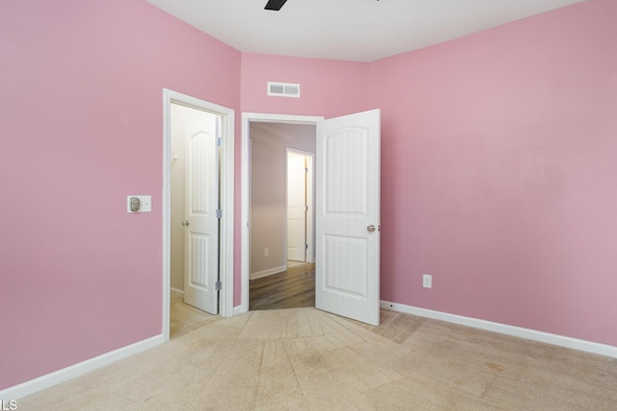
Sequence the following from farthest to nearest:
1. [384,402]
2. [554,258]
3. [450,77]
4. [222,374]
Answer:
[450,77], [554,258], [222,374], [384,402]

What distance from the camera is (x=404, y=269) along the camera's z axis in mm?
3139

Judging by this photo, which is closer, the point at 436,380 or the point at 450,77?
the point at 436,380

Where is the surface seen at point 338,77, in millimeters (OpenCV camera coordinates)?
(329, -1393, 3284)

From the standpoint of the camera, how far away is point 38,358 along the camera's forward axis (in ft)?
6.06

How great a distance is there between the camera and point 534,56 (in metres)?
2.42

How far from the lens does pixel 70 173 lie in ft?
6.41

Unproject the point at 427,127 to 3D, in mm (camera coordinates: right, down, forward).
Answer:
(1186, -782, 2978)

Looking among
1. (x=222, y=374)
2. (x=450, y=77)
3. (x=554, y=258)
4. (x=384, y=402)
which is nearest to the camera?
(x=384, y=402)

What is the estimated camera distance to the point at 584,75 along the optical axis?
224 centimetres

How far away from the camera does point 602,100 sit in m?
2.18

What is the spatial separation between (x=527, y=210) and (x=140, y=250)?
10.2ft

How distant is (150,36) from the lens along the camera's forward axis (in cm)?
236

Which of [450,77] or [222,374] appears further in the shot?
[450,77]

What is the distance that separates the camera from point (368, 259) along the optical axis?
2.81 meters

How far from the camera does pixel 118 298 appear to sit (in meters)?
2.21

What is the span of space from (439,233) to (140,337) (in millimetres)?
2711

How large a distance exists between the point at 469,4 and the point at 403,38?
0.63 m

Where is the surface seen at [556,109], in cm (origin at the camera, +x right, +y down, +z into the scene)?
(197, -76, 234)

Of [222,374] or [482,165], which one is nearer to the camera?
[222,374]

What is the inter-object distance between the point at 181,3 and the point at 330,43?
4.37ft

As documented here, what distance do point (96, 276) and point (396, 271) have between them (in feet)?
8.59

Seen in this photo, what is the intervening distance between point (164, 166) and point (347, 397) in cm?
209
